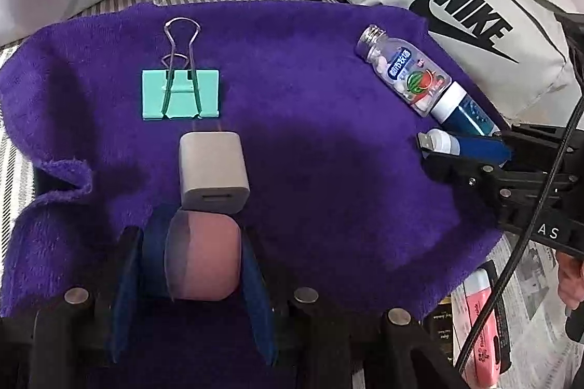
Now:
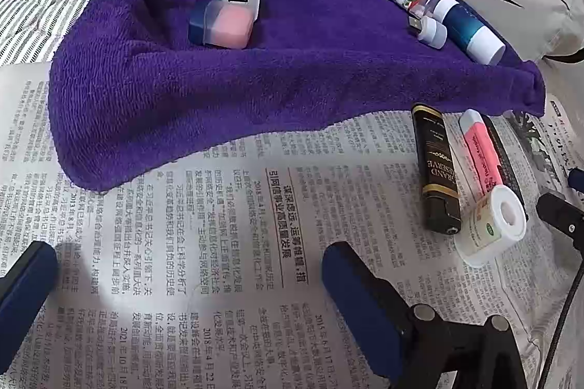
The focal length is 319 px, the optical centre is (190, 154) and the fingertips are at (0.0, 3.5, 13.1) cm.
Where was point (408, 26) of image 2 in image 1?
[415, 141]
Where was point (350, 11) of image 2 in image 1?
[345, 135]
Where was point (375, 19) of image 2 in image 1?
[375, 138]
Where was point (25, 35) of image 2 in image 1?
out of view
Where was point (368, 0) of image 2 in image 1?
[362, 94]
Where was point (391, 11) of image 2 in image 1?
[390, 108]
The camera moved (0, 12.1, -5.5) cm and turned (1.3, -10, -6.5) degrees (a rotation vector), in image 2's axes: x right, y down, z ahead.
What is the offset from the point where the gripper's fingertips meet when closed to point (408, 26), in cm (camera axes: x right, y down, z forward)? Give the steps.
Match in image 1: (415, 141)
Lens distortion: too large to triangulate
Depth by eye ≈ 19.7 cm
Right of the camera ≈ 17.5 cm
Down from the camera ≈ -10.3 cm
Offset = (right, down, depth) − fingertips = (17.5, -10.3, 19.7) − (0.0, 3.5, 13.1) = (17.5, -13.8, 6.6) cm
Is that point where the fingertips would close? no
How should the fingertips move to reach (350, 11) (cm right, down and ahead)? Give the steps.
Match in image 1: (345, 135)
Lens distortion: too large to triangulate
Depth by eye ≈ 21.6 cm
Right of the camera ≈ 13.0 cm
Down from the camera ≈ -11.6 cm
Offset = (right, down, depth) − fingertips = (13.0, -11.6, 21.6) − (0.0, 3.5, 13.1) = (13.0, -15.1, 8.5) cm
Is that point where the fingertips would close? no
